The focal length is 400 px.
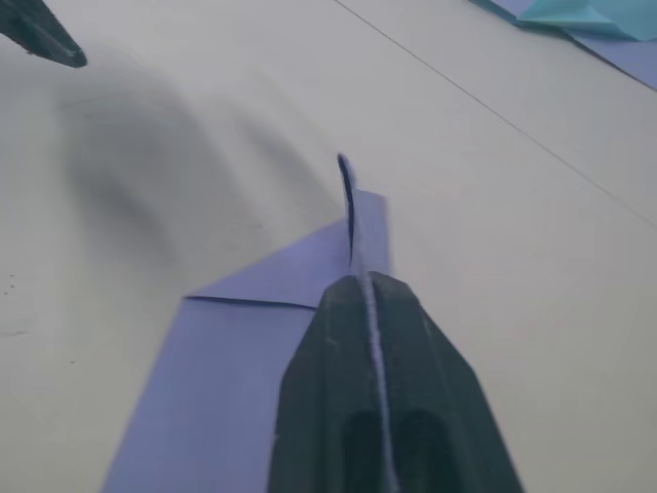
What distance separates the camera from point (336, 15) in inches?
13.31

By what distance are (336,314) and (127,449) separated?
0.079 m

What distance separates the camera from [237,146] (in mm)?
201

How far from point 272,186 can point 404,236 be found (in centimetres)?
6.4

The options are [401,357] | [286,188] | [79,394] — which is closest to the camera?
[401,357]

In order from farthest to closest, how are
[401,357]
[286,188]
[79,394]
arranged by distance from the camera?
1. [286,188]
2. [79,394]
3. [401,357]

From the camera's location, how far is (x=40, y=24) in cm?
13.0

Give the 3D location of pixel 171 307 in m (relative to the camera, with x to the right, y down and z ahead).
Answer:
(-0.055, 0.022, 0.140)

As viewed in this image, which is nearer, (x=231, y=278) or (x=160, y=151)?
(x=231, y=278)

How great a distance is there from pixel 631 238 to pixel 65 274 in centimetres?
25.6

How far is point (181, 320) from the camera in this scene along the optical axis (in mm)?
133

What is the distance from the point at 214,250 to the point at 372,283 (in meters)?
0.095

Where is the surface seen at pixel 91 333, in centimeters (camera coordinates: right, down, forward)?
(-7.7, 2.9, 13.0)

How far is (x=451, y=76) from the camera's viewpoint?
29.6 centimetres

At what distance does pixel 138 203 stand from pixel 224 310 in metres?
0.073

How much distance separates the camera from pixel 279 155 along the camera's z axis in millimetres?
200

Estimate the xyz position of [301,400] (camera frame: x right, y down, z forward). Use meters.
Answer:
(-0.004, 0.024, 0.061)

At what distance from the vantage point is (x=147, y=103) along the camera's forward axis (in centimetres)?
21.2

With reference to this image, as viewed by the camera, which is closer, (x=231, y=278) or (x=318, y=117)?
(x=231, y=278)

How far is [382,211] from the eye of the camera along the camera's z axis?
178mm

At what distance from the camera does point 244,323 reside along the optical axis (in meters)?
0.128

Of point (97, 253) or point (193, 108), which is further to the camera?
point (193, 108)

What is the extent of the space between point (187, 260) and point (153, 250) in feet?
0.050
